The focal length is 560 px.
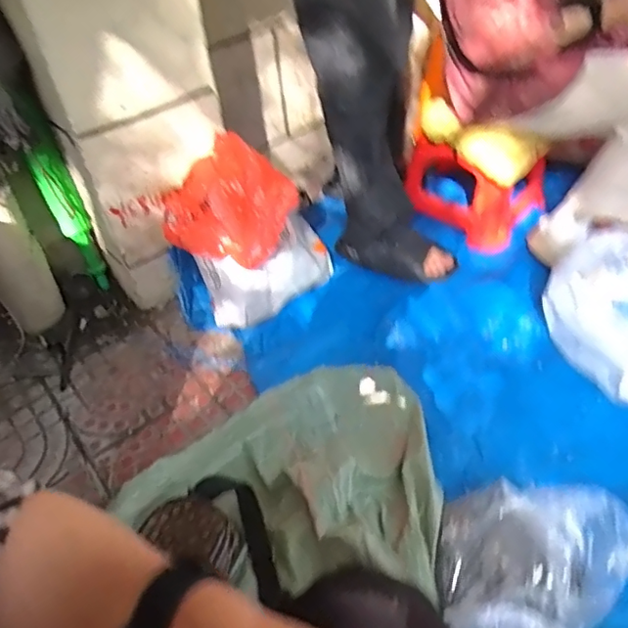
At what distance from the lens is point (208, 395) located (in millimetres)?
1064

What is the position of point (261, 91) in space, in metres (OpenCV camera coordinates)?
(-0.133, -0.561, 1.384)

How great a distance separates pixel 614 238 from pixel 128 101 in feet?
3.117

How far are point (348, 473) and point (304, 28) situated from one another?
2.630 feet

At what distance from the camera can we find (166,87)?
99.9cm

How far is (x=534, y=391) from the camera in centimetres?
106.6

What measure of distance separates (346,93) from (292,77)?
1.377ft

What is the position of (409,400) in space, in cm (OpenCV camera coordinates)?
(16.2, 14.7, 96.7)

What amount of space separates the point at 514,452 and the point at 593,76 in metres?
0.722

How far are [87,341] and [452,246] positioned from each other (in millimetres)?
851

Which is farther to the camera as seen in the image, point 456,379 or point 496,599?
point 456,379

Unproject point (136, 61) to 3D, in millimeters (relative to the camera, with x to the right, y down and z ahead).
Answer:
(-306, -436, 941)

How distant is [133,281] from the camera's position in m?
1.227

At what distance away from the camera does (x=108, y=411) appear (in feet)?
3.512

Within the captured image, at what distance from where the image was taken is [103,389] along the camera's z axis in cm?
109.9

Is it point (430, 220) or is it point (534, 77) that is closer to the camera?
point (534, 77)

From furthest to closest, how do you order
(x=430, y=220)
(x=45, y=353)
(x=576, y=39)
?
(x=430, y=220) > (x=45, y=353) > (x=576, y=39)

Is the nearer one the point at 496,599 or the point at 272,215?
the point at 496,599

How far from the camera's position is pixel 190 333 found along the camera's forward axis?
1.192 m

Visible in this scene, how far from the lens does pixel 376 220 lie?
1.210 metres

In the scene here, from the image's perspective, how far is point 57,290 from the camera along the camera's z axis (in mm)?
1215

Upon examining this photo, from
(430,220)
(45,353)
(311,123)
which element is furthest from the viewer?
(311,123)

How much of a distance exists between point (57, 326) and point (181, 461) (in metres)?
0.498
